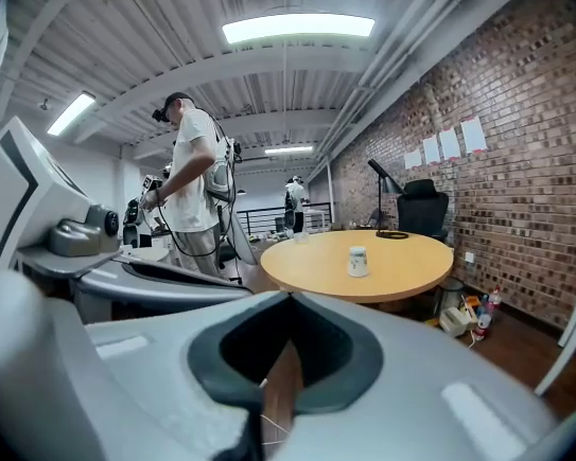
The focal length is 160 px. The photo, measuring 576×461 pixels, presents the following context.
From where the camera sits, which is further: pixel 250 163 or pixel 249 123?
pixel 250 163

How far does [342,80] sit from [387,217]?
8.111 feet

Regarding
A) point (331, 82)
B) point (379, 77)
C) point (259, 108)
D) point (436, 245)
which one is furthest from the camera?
point (259, 108)

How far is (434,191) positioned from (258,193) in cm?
472.5

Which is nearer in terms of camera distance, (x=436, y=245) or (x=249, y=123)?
(x=436, y=245)

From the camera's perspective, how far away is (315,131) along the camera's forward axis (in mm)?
3821

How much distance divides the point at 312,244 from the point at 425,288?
0.700 meters

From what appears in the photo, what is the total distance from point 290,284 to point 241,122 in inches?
136.35

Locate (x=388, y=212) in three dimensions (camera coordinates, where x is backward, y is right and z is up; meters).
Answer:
(-2.399, 1.688, 0.272)

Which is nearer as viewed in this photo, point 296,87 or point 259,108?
point 296,87

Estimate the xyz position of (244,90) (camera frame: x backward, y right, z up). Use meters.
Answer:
(-2.050, -0.754, 2.331)

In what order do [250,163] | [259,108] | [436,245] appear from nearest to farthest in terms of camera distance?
1. [436,245]
2. [259,108]
3. [250,163]

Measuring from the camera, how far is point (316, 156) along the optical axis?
4.863 m

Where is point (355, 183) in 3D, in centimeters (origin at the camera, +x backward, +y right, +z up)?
(-350.5, 161.8, 108.7)

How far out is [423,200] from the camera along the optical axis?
1.191m

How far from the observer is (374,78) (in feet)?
4.604

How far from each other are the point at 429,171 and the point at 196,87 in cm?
349.8

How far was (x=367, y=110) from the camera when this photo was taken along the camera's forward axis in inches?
92.04

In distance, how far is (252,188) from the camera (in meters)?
5.061

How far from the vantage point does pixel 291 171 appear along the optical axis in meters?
4.970

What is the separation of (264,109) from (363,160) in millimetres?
2329

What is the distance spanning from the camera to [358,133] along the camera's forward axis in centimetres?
291.4

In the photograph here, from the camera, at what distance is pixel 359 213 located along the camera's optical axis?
3589mm
